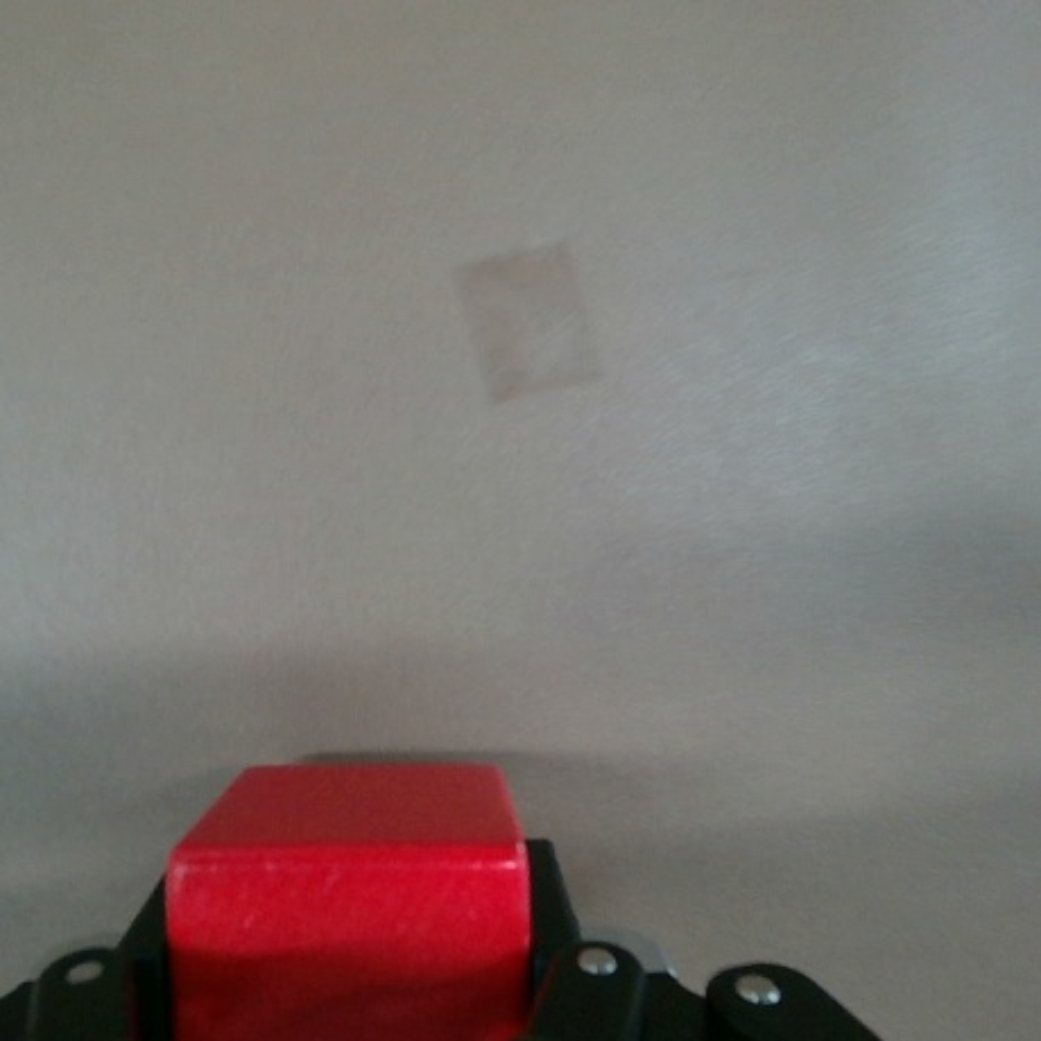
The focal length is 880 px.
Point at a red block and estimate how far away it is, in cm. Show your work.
Position in the image: (349, 906)
Edge pixels: (168, 925), (528, 925)
Apparent size = 528 − 168 = 360 px
Actual size ≈ 4.9 cm
Distance = focal length × actual size ÷ apparent size = 880 × 4.9 ÷ 360 = 12.0 cm
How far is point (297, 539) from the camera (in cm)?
17.0
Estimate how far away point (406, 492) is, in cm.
17.0
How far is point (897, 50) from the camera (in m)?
0.170
